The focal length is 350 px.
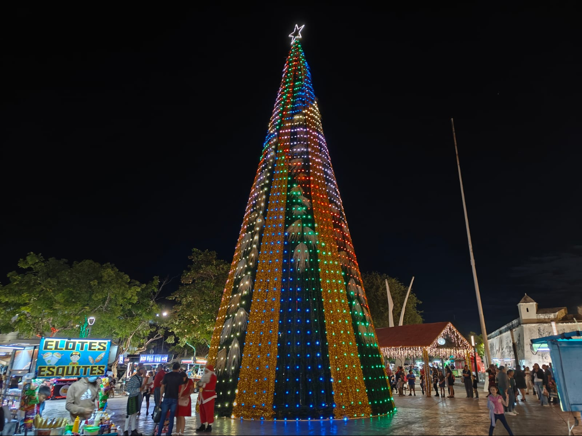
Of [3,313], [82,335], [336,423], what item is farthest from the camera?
[3,313]

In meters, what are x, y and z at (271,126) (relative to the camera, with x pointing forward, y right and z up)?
(13.42, -0.75, 3.54)

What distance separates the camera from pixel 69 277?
2361cm

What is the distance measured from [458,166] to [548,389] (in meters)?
11.1

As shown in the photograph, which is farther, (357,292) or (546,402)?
(546,402)

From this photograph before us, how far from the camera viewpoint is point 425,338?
16578mm

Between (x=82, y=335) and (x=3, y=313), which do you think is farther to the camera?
(x=3, y=313)

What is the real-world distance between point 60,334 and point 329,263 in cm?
2351

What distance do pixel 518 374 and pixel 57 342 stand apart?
57.1 ft

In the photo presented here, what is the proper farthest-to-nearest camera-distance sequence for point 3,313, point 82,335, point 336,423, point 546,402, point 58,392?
1. point 3,313
2. point 82,335
3. point 58,392
4. point 546,402
5. point 336,423

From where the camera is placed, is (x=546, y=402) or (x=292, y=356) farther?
(x=546, y=402)

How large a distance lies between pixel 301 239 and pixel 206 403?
4.87 meters

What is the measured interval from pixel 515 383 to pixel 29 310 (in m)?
27.0

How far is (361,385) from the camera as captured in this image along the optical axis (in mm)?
9078

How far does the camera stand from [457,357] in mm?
19750

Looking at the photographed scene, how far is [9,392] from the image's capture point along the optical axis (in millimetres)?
10453

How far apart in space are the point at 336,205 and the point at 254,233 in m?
2.95

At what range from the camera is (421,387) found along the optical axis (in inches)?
824

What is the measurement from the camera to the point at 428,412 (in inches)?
409

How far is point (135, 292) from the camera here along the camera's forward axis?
84.3 ft

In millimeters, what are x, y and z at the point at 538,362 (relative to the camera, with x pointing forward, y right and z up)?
(35281, 25179, -14720)

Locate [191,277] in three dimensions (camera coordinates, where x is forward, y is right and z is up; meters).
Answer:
(23.00, -6.61, -3.98)

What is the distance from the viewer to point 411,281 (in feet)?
108
